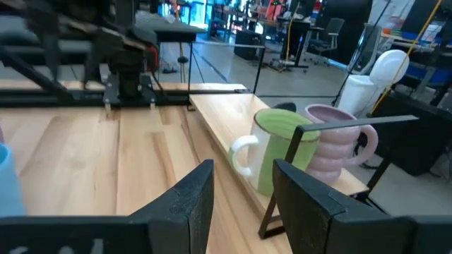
the blue mug side relative to gripper (left/right): Left.
fingertip plane to the blue mug: 11.5 centimeters.
tool-frame up/down offset to the blue mug: Down: 11.6 centimeters.
